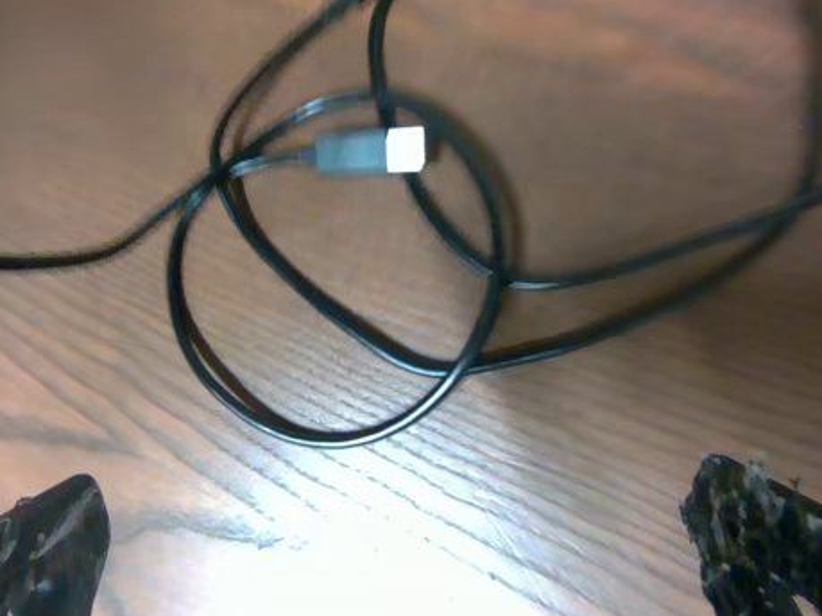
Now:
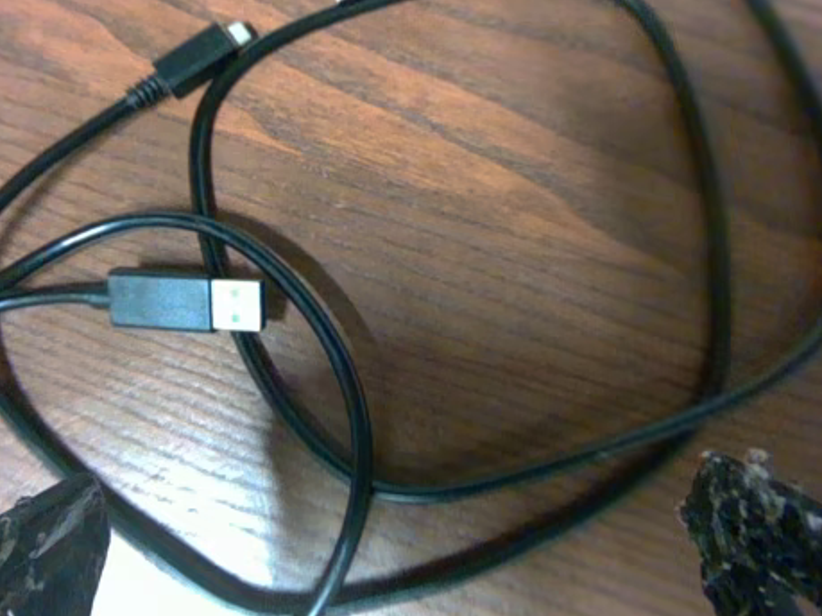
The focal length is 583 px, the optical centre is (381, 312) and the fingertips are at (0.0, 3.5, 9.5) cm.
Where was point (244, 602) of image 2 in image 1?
[416, 365]
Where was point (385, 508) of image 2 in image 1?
[519, 298]
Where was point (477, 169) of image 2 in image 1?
[596, 34]
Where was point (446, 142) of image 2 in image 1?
[572, 16]
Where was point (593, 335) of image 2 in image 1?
[697, 157]
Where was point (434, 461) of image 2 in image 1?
[558, 263]
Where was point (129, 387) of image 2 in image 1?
[332, 221]
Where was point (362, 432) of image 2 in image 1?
[499, 239]
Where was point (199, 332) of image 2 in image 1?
[378, 176]
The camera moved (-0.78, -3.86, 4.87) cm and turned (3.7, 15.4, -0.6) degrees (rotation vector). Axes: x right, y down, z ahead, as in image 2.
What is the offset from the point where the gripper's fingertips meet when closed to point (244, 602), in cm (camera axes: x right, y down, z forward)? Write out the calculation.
In image 1: (416, 365)
Lens distortion: small
Without the rotation = (416, 365) rotated by (-3.7, -15.4, 0.6) degrees = (256, 404)
Parallax in y = 404 - 602 = -198 px
Pixels from centre = 404 - 312 = 92 px
Depth = (focal length * move down - pixels from centre * move ahead) / parallax = (583 * (-3.86) - 92 * 4.87) / (-198) = (-2250.38 - 448.04) / (-198) = -2698.42 / (-198) = 13.6 cm
Right of the camera = (x - centre x) * depth / focal length = (244 - 381) * 13.6 / 583 = -3.2 cm
Down from the camera = (y - centre y) * depth / focal length = (602 - 312) * 13.6 / 583 = 6.8 cm
From the fingertips = (right, down, depth) - fingertips = (-3.2, 6.8, 13.6) - (0.0, 3.5, 9.5) = (-3.2, 3.3, 4.1) cm
Between the fingers? no
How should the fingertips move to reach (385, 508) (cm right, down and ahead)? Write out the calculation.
In image 1: (519, 298)
Lens distortion: small
Without the rotation = (519, 298) rotated by (-3.7, -15.4, 0.6) degrees = (360, 336)
Parallax in y = 336 - 508 = -172 px
Pixels from centre = 336 - 312 = 24 px
Depth = (focal length * move down - pixels from centre * move ahead) / parallax = (583 * (-3.86) - 24 * 4.87) / (-172) = (-2250.38 - 116.88) / (-172) = -2367.26 / (-172) = 13.8 cm
Right of the camera = (x - centre x) * depth / focal length = (385 - 381) * 13.8 / 583 = 0.1 cm
Down from the camera = (y - centre y) * depth / focal length = (508 - 312) * 13.8 / 583 = 4.6 cm
From the fingertips = (right, down, depth) - fingertips = (0.1, 4.6, 13.8) - (0.0, 3.5, 9.5) = (0.1, 1.1, 4.3) cm
Between the fingers? no
